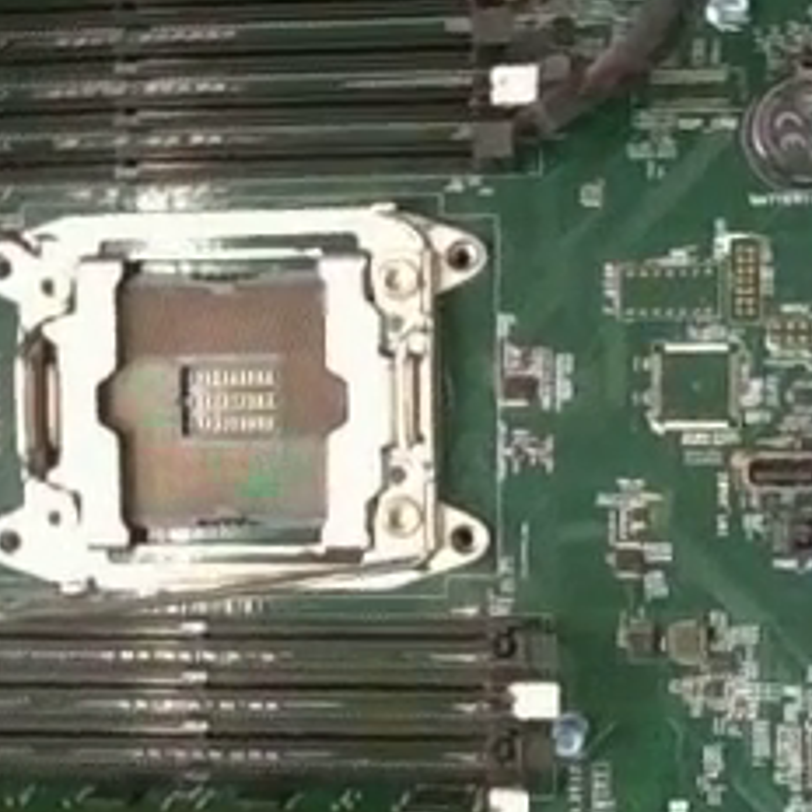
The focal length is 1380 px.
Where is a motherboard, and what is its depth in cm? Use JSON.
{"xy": [148, 498], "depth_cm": 28.1}
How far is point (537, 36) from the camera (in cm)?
26.9
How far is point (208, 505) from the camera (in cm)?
28.1
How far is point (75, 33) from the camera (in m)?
0.279
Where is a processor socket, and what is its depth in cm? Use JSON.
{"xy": [229, 369], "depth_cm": 27.8}
